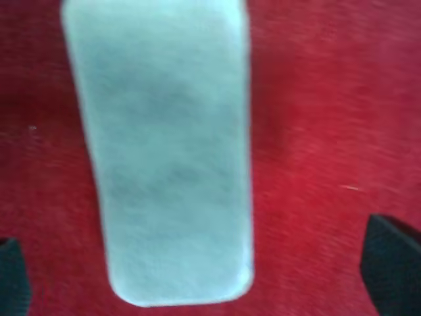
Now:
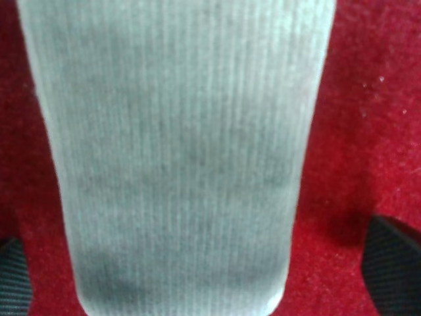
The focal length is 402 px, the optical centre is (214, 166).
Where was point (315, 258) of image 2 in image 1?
[282, 259]
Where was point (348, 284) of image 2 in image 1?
[311, 281]
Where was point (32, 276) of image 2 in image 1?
[75, 276]
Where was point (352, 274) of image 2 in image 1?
[313, 273]
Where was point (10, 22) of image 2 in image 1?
[72, 99]
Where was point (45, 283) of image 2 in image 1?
[84, 282]
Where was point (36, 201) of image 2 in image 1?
[81, 217]
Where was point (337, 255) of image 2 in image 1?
[298, 256]
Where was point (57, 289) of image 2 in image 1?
[92, 287]
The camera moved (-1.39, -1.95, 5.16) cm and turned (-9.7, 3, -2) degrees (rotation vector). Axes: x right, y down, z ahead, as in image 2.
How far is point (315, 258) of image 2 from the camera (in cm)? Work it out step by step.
In image 1: (282, 259)
Lens distortion: small
Corrected for the turn = (282, 259) rotated by (9.7, -3, 2) degrees = (257, 191)
Disparity in y = 191 − 258 = -67 px
Pixels from centre = 191 − 166 = 25 px
Depth = (focal length × move down − pixels from centre × move ahead) / disparity = (402 × (-1.95) − 25 × 5.16) / (-67) = (-783.9 − 129) / (-67) = -912.9 / (-67) = 13.6 cm
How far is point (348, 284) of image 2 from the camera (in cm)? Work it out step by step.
In image 1: (311, 281)
Lens distortion: small
Corrected for the turn = (311, 281) rotated by (9.7, -3, 2) degrees = (283, 212)
Disparity in y = 212 − 284 = -72 px
Pixels from centre = 212 − 166 = 46 px
Depth = (focal length × move down − pixels from centre × move ahead) / disparity = (402 × (-1.95) − 46 × 5.16) / (-72) = (-783.9 − 237.36) / (-72) = -1021.26 / (-72) = 14.2 cm
